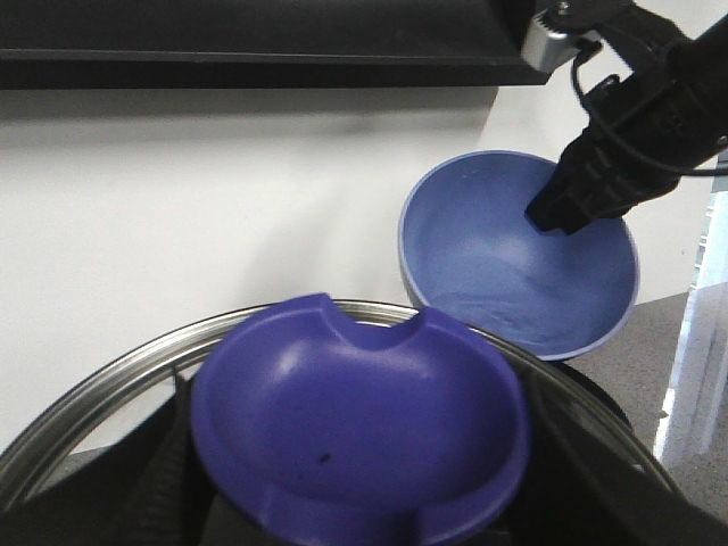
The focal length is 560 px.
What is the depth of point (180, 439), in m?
0.10
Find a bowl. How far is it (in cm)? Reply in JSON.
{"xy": [554, 292], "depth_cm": 37.4}
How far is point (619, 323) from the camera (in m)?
0.32
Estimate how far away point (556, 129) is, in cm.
61.5
